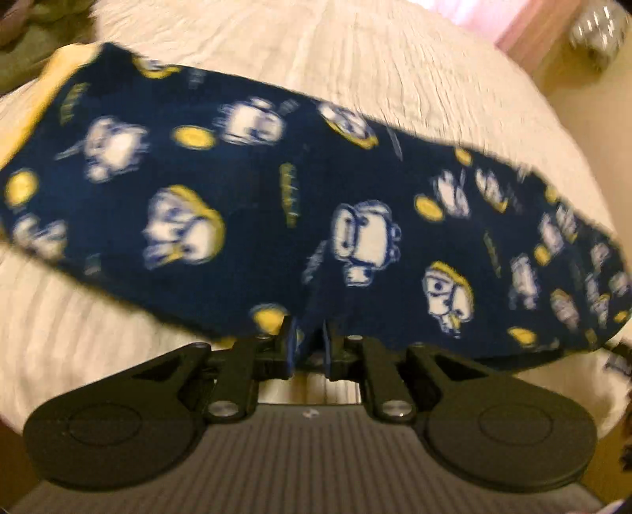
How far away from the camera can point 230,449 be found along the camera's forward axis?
0.155ft

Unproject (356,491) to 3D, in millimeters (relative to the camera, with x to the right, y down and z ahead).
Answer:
(8, 41, 40)

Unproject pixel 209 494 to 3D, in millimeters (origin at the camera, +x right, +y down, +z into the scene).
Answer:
(-18, 41, 37)

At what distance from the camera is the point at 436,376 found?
0.07 metres

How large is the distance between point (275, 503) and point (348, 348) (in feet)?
0.24

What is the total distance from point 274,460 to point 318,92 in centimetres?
31.1

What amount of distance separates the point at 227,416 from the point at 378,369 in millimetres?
45

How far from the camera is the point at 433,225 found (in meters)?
0.19

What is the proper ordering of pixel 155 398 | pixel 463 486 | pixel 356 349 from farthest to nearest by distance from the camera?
pixel 356 349
pixel 155 398
pixel 463 486

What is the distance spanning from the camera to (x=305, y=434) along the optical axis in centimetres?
5.4

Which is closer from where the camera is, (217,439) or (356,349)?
(217,439)

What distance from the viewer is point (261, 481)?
42 mm

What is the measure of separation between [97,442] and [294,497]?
4.2cm

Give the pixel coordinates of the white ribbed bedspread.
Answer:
(355, 59)

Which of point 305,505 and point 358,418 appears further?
point 358,418

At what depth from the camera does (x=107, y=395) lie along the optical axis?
5.4cm

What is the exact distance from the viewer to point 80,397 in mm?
50

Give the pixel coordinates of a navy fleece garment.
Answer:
(276, 206)

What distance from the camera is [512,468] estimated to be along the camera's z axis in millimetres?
35
